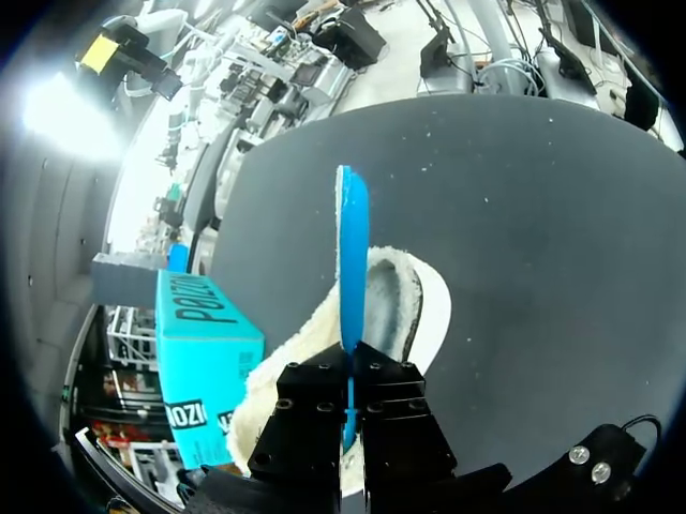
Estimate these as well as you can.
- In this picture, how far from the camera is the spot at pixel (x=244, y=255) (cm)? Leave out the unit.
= 39.9
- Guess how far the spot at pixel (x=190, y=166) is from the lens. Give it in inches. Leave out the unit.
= 134.1
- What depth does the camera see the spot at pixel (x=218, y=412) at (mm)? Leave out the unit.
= 243
